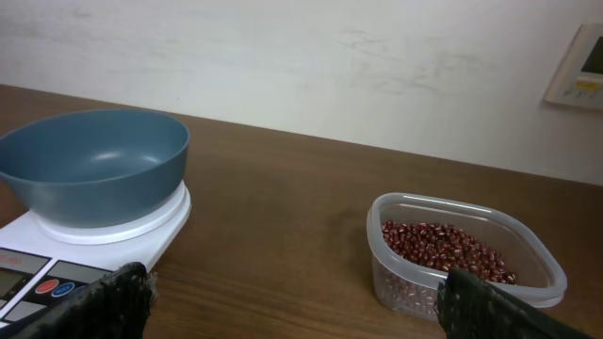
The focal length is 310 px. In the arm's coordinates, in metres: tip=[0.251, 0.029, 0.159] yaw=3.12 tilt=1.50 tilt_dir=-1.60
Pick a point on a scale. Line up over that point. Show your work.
Scale: pixel (57, 257)
Spot straight below the gripper: below the picture
Gap right in the picture ~ -0.204 m
Gap up in the picture ~ 0.133 m
Picture right, in the arm's axes = (cos(yaw), sin(yaw)) = (cos(3.12), sin(3.12)) = (-1.000, 0.022)
Picture up, in the arm's axes = (-sin(yaw), cos(yaw)) = (-0.022, -1.000)
Move = gap right * picture right + gap up * picture up = -0.204 * (-1.000, 0.022) + 0.133 * (-0.022, -1.000) = (0.201, -0.137) m
Target = tip + move = (0.251, 0.029) + (0.201, -0.137) = (0.452, -0.108) m
Distance to move = sqrt(0.201**2 + (-0.137)**2) = 0.243 m
Lined up already (within 0.02 m)? 0.243 >= 0.02, so no
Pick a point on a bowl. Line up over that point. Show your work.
Bowl: pixel (92, 163)
Spot straight below the gripper: below the picture
Gap right in the picture ~ -0.239 m
Gap up in the picture ~ 0.256 m
Picture right, in the arm's axes = (cos(yaw), sin(yaw)) = (cos(3.12), sin(3.12)) = (-1.000, 0.022)
Picture up, in the arm's axes = (-sin(yaw), cos(yaw)) = (-0.022, -1.000)
Move = gap right * picture right + gap up * picture up = -0.239 * (-1.000, 0.022) + 0.256 * (-0.022, -1.000) = (0.233, -0.261) m
Target = tip + move = (0.251, 0.029) + (0.233, -0.261) = (0.484, -0.232) m
Distance to move = sqrt(0.233**2 + (-0.261)**2) = 0.350 m
Lined up already (within 0.02 m)? 0.350 >= 0.02, so no
